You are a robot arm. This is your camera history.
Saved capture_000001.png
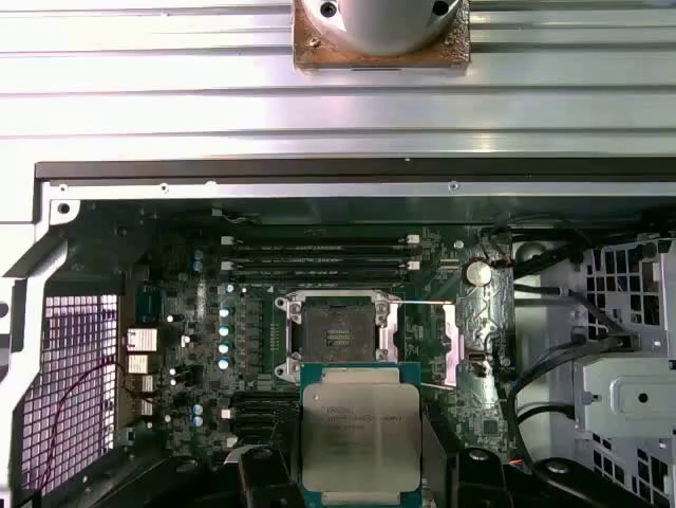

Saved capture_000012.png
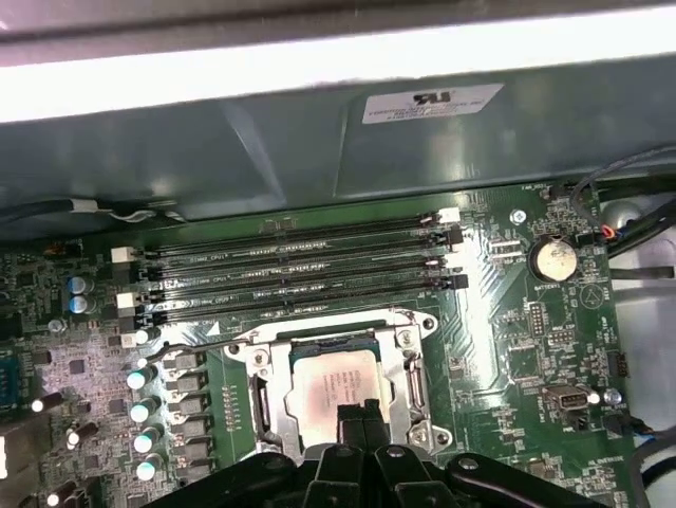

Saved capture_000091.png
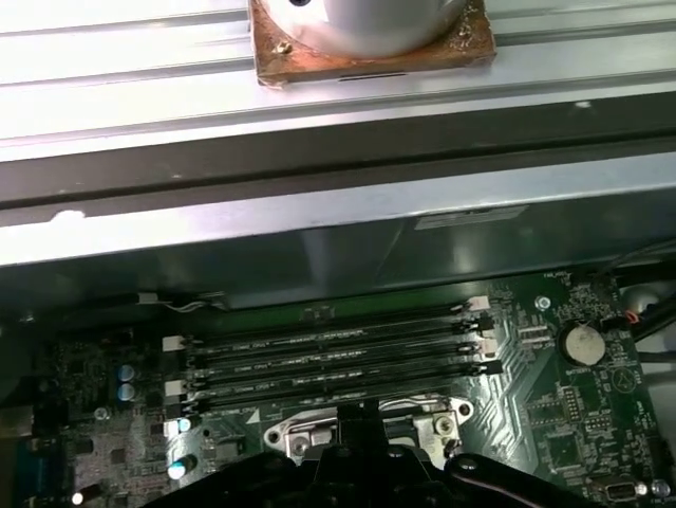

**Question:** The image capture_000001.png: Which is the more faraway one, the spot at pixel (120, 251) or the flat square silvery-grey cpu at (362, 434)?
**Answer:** the spot at pixel (120, 251)

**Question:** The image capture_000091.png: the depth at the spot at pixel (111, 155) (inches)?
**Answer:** 2.8in

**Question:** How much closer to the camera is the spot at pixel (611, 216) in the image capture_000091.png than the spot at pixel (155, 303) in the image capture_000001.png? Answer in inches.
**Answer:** 8.2in

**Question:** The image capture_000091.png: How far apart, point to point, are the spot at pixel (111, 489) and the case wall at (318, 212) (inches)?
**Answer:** 7.8in

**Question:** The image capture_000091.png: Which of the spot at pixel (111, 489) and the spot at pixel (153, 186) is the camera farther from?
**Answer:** the spot at pixel (111, 489)

